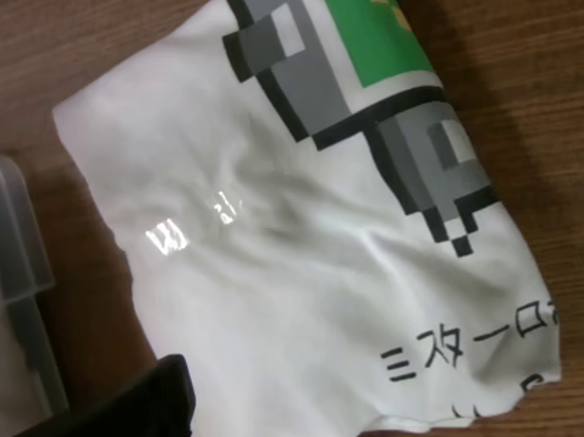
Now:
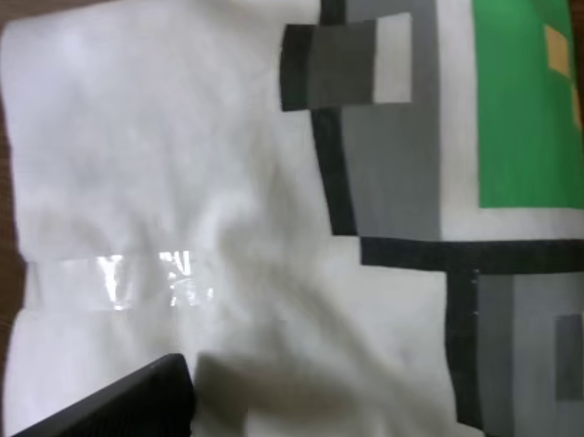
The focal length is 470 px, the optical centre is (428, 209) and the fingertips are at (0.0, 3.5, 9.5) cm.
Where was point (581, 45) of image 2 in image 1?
out of view
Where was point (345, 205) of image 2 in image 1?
[295, 121]
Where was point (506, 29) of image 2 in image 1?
out of view
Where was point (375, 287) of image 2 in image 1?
[331, 160]
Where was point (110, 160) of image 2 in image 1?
[151, 160]
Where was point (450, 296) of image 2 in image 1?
[369, 143]
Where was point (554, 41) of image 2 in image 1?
out of view
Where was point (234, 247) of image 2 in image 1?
[245, 172]
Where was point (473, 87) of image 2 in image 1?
[334, 27]
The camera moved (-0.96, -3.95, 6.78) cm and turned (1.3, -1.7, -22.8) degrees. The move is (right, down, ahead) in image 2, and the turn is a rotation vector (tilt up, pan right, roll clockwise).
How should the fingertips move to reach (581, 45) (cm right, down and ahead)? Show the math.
Match in image 1: out of view, so can't triangulate
Depth ≈ 11.1 cm
Right of the camera = (x - centre x) × depth / focal length = (581 - 428) × 11.1 / 470 = 3.6 cm
Down from the camera = (y - centre y) × depth / focal length = (45 - 209) × 11.1 / 470 = -3.9 cm
From the fingertips = (right, down, depth) - fingertips = (3.6, -3.9, 11.1) - (0.0, 3.5, 9.5) = (3.6, -7.4, 1.6) cm
Between the fingers? no
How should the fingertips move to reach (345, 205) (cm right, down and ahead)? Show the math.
Match in image 1: (295, 121)
Lens distortion: small
With the camera's turn undone = (295, 121) rotated by (-1.3, 1.7, 22.8) degrees = (352, 91)
Parallax in y = 91 - 205 = -114 px
Pixels from centre = 91 - 209 = -118 px
Depth = (focal length × move down - pixels from centre × move ahead) / parallax = (470 × (-3.95) - (-118) × 6.78) / (-114) = (-1856.5 - (-800.04)) / (-114) = -1056.46 / (-114) = 9.3 cm
Right of the camera = (x - centre x) × depth / focal length = (345 - 428) × 9.3 / 470 = -1.6 cm
Down from the camera = (y - centre y) × depth / focal length = (205 - 209) × 9.3 / 470 = -0.1 cm
From the fingertips = (right, down, depth) - fingertips = (-1.6, -0.1, 9.3) - (0.0, 3.5, 9.5) = (-1.6, -3.6, -0.2) cm
Between the fingers? no
